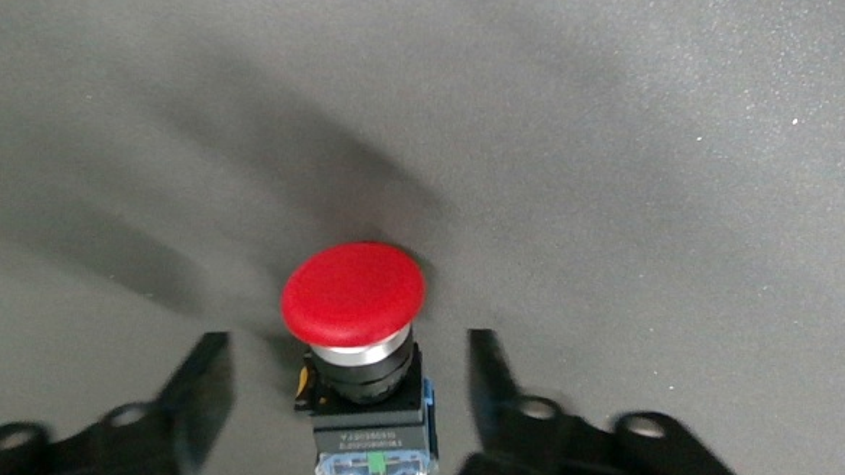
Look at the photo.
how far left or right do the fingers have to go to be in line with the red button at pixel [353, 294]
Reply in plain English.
Taken left-right from the claw, the red button at pixel [353, 294] is located 0.2 centimeters to the right.
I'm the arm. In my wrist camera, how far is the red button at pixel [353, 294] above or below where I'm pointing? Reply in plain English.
On the wrist cam picture, the red button at pixel [353, 294] is away from where the fingers aim, vertically, by 3.0 centimeters up.
